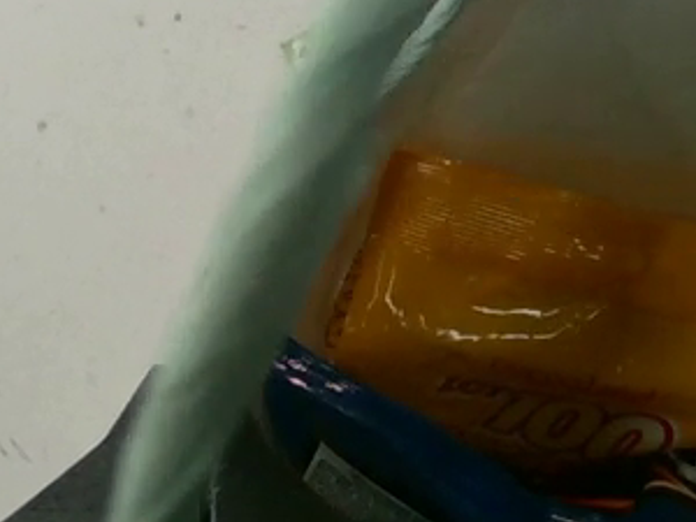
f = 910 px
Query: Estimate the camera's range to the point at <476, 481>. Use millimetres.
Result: 197 mm
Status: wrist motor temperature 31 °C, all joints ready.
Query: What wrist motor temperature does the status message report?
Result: It reports a wrist motor temperature of 31 °C.
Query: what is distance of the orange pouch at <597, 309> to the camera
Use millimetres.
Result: 231 mm
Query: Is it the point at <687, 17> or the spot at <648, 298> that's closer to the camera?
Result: the point at <687, 17>
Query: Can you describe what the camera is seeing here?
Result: A shiny orange-yellow package and a dark blue glossy item sit close together on the right, beside a blurry pale green edge that runs diagonally through the view. A pale, lightly speckled surface fills the upper left, with a dark area in the bottom left corner.
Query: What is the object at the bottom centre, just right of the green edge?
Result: It's a dark blue, glossy item that looks like a wrapper or packet, with a greyish patch on it.
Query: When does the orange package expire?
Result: I can't tell its expiry date from this photo.
